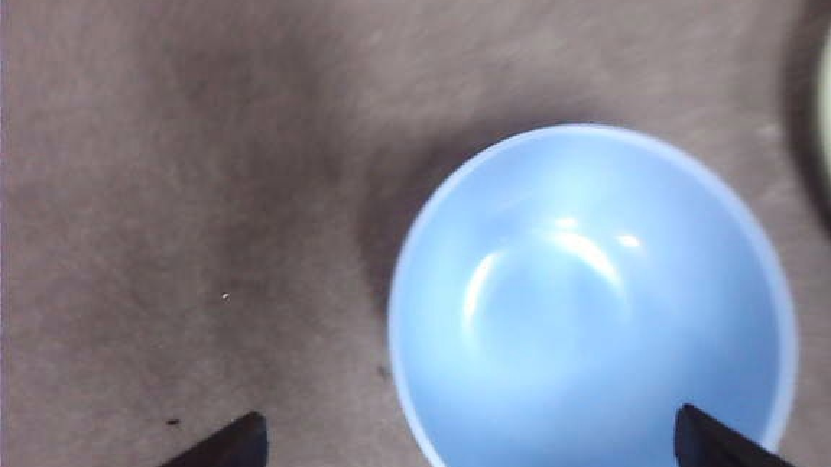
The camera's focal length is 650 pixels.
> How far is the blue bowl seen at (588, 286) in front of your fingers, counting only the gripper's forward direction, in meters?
0.136
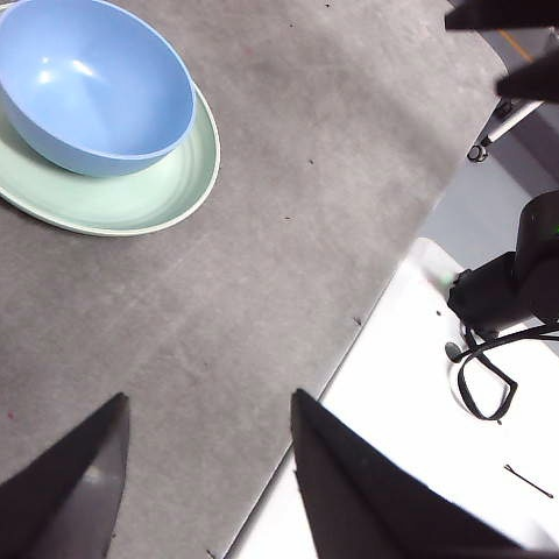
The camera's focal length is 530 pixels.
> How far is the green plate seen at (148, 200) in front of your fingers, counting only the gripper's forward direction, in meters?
0.284
